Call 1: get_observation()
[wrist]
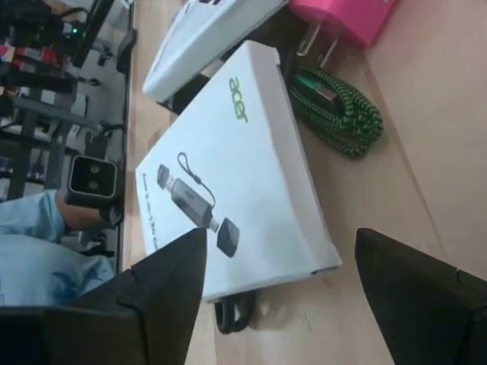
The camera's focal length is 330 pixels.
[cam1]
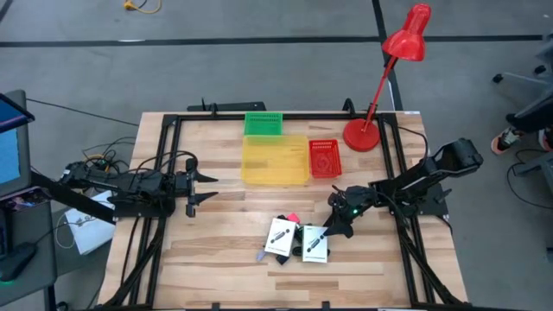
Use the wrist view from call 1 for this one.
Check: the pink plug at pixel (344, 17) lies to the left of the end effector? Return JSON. {"value": false}
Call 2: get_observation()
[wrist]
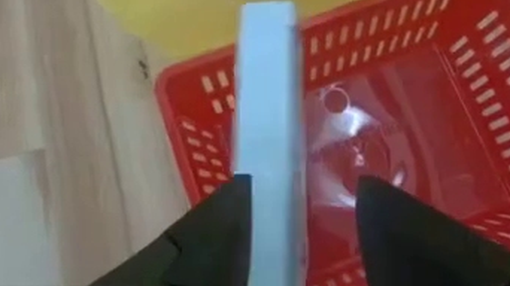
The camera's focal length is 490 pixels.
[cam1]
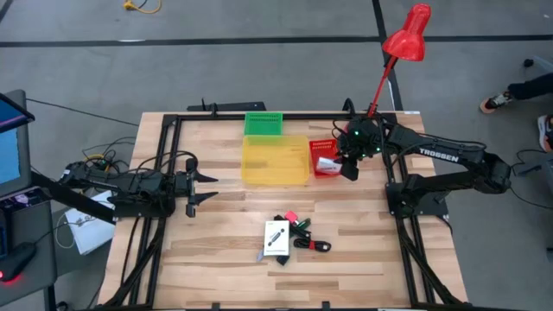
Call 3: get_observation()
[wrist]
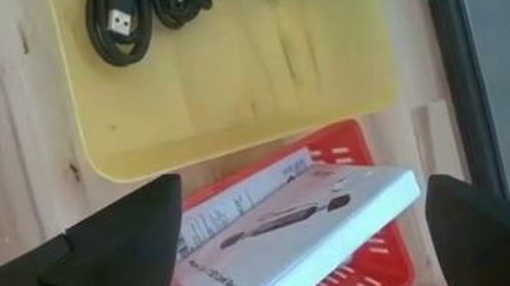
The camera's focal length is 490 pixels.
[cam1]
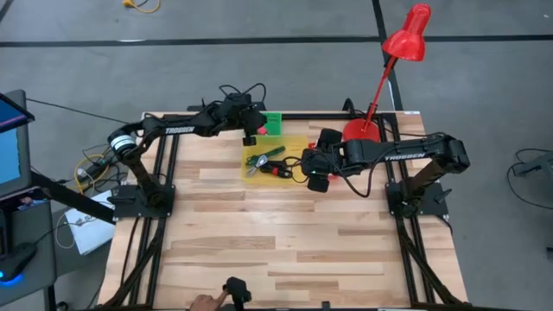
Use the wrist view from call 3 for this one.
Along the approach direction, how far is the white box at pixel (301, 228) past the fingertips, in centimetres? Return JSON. {"value_cm": 10.8}
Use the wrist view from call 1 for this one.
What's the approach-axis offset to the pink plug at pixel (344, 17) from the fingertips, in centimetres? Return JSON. {"value_cm": 5.4}
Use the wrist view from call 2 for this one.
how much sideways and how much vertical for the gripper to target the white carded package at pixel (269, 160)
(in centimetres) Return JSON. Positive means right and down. {"right_cm": -0.9, "down_cm": -0.6}
